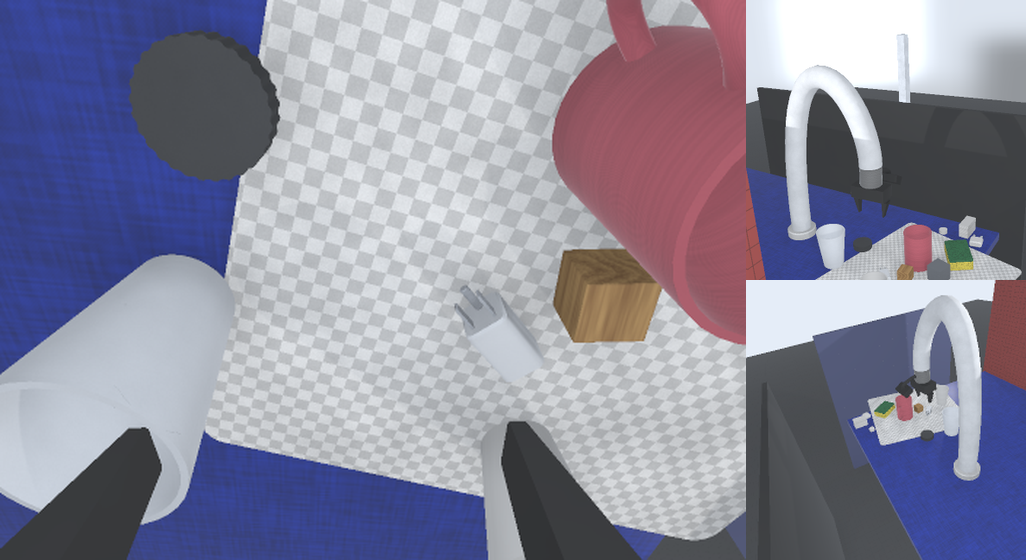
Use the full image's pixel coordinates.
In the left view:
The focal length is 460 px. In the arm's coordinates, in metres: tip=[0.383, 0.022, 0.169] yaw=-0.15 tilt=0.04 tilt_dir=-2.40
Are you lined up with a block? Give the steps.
Block: pixel (605, 296)
Spot straight below the gripper: (361, 188)
Error right in the image ≈ 0.109 m
Error up in the image ≈ -0.039 m
Image right, in the arm's axes = (cos(yaw), sin(yaw)) = (cos(-0.15), sin(-0.15)) = (0.989, -0.149)
Image up, in the arm's axes = (-sin(yaw), cos(yaw)) = (0.149, 0.989)
Move = error right × image right + error up × image up = 0.109 × (0.989, -0.149) + (-0.039) × (0.149, 0.989) = (0.102, -0.055) m
Target = tip + move = (0.383, 0.022) + (0.102, -0.055) = (0.485, -0.033) m
Distance to move = √(0.102² + (-0.055)²) = 0.116 m
Lined up (within 0.02 m)? 0.116 ≥ 0.02, so no
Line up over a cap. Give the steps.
Cap: pixel (204, 104)
Spot straight below the gripper: (361, 188)
Error right in the image ≈ -0.060 m
Error up in the image ≈ 0.042 m
Image right, in the arm's axes = (cos(yaw), sin(yaw)) = (cos(-0.15), sin(-0.15)) = (0.989, -0.149)
Image up, in the arm's axes = (-sin(yaw), cos(yaw)) = (0.149, 0.989)
Move = error right × image right + error up × image up = -0.060 × (0.989, -0.149) + 0.042 × (0.149, 0.989) = (-0.053, 0.050) m
Target = tip + move = (0.383, 0.022) + (-0.053, 0.050) = (0.330, 0.072) m
Distance to move = √((-0.053)² + 0.050²) = 0.073 m
Lined up before moving (within 0.02 m)? 0.073 ≥ 0.02, so no
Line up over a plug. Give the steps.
Plug: pixel (499, 334)
Spot straight below the gripper: (361, 188)
Error right in the image ≈ 0.067 m
Error up in the image ≈ -0.067 m
Image right, in the arm's axes = (cos(yaw), sin(yaw)) = (cos(-0.15), sin(-0.15)) = (0.989, -0.149)
Image up, in the arm's axes = (-sin(yaw), cos(yaw)) = (0.149, 0.989)
Move = error right × image right + error up × image up = 0.067 × (0.989, -0.149) + (-0.067) × (0.149, 0.989) = (0.056, -0.076) m
Target = tip + move = (0.383, 0.022) + (0.056, -0.076) = (0.439, -0.054) m
Distance to move = √(0.056² + (-0.076)²) = 0.094 m
Lined up before moving (within 0.02 m)? 0.094 ≥ 0.02, so no
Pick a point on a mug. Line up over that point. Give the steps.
Mug: pixel (668, 153)
Spot straight below the gripper: (361, 188)
Error right in the image ≈ 0.087 m
Error up in the image ≈ 0.039 m
Image right, in the arm's axes = (cos(yaw), sin(yaw)) = (cos(-0.15), sin(-0.15)) = (0.989, -0.149)
Image up, in the arm's axes = (-sin(yaw), cos(yaw)) = (0.149, 0.989)
Move = error right × image right + error up × image up = 0.087 × (0.989, -0.149) + 0.039 × (0.149, 0.989) = (0.092, 0.026) m
Target = tip + move = (0.383, 0.022) + (0.092, 0.026) = (0.475, 0.048) m
Distance to move = √(0.092² + 0.026²) = 0.096 m
Lined up before moving (within 0.02 m)? 0.096 ≥ 0.02, so no
